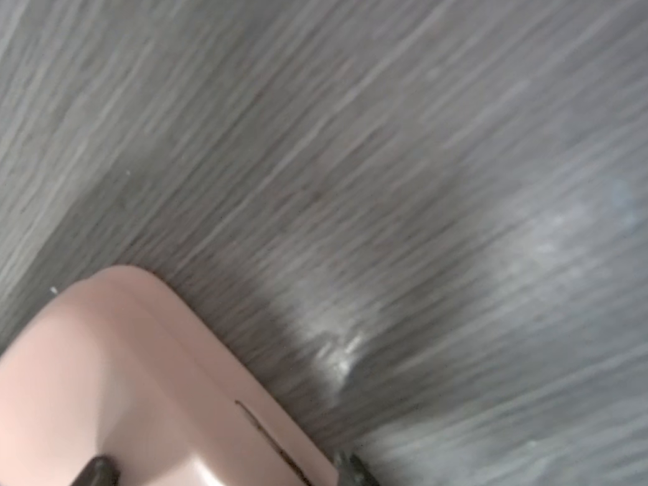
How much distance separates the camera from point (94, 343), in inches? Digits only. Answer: 3.0
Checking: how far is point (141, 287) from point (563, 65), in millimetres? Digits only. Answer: 89
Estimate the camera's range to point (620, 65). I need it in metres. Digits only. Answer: 0.074
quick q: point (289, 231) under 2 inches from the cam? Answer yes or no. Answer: no
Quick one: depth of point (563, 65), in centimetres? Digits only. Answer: 7.4
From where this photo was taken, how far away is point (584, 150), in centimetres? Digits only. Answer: 7.9
